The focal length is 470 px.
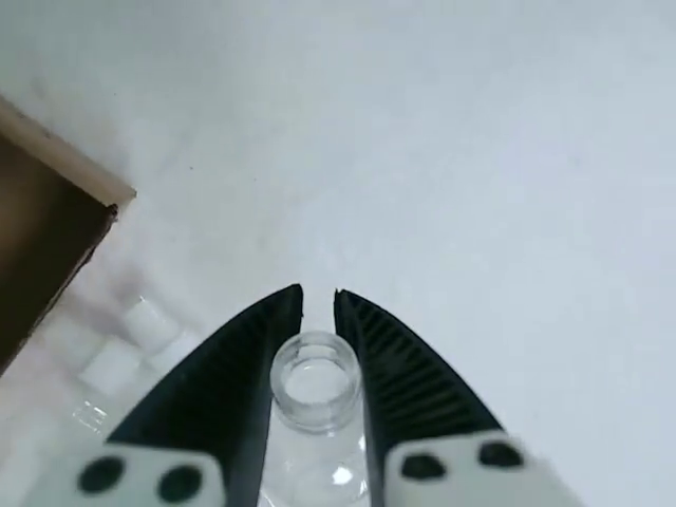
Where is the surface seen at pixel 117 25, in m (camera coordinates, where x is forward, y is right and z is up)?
(0.205, -0.099, 0.098)

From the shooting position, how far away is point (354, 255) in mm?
243

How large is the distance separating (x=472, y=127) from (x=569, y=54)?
7.4 cm

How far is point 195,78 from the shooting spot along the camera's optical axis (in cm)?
21.6

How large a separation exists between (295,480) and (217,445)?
0.605 feet

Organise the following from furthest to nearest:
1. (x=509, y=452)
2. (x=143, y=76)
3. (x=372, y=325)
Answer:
(x=143, y=76) > (x=372, y=325) > (x=509, y=452)

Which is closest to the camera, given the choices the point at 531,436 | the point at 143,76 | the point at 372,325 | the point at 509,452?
the point at 509,452

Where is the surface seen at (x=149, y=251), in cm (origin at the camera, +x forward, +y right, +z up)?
(21.5, -8.9, 0.1)

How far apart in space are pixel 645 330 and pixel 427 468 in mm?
294

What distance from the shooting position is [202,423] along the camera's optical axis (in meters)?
0.087

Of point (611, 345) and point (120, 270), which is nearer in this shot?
point (120, 270)

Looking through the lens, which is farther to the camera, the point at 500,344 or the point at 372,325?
the point at 500,344

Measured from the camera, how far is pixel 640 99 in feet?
0.941

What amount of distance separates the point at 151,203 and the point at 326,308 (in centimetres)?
9.6

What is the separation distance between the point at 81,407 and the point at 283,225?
12.1cm

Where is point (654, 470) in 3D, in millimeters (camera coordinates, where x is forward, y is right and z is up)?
(328, 212, -150)

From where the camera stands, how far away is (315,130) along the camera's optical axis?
0.234 m

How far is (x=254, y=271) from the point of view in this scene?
0.752 feet

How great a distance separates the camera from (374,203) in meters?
0.245

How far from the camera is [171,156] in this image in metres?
0.214

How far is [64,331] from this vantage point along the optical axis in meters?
0.209

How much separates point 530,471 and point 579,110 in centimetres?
25.5
